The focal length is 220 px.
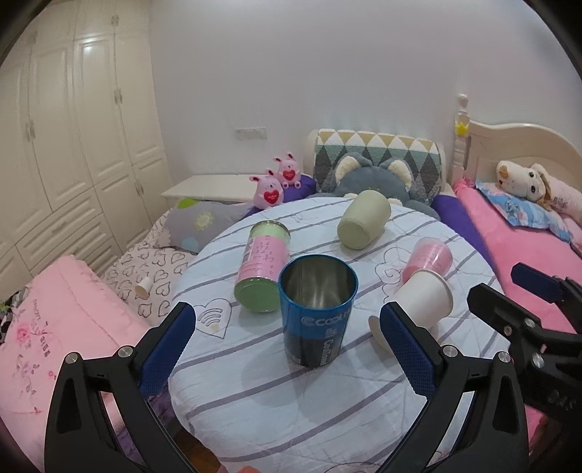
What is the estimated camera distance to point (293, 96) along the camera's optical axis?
1.146m

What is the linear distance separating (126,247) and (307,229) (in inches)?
70.64

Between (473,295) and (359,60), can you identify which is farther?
(359,60)

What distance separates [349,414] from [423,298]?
143 millimetres

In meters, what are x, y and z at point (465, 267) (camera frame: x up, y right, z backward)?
(-0.051, 0.315, -0.301)

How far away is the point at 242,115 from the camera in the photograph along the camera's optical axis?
52.26 inches

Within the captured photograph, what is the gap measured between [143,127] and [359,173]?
69.94 inches

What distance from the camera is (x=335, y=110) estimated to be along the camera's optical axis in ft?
3.627

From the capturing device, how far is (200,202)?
1272 millimetres

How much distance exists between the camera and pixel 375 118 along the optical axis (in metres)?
1.041

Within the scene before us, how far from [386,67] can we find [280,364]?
1331mm

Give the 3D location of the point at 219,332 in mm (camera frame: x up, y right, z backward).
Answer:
(-118, -84, -259)

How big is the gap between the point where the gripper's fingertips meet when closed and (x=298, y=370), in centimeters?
13.6

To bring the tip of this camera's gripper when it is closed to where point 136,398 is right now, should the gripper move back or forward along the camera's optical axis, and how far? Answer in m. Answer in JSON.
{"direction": "back", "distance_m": 0.089}

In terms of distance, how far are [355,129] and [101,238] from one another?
1.938m

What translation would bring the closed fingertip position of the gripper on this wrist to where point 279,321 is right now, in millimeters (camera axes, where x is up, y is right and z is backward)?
(-69, -8, -141)

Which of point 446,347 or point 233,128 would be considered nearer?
point 446,347

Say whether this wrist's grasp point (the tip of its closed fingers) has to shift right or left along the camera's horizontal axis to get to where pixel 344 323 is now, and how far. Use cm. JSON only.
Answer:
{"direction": "right", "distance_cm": 5.0}

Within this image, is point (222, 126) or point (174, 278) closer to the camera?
point (174, 278)

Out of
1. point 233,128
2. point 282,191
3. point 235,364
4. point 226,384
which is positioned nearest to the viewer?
point 226,384

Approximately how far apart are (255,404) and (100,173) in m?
1.839

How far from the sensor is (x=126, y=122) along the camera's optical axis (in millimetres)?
1301

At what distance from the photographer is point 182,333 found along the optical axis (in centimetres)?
9.1

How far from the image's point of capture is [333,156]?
1.066 meters

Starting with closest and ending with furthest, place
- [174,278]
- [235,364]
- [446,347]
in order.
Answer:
[446,347]
[235,364]
[174,278]

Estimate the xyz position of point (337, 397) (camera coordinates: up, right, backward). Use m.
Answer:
(-0.160, 0.052, -0.181)

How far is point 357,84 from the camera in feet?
3.166
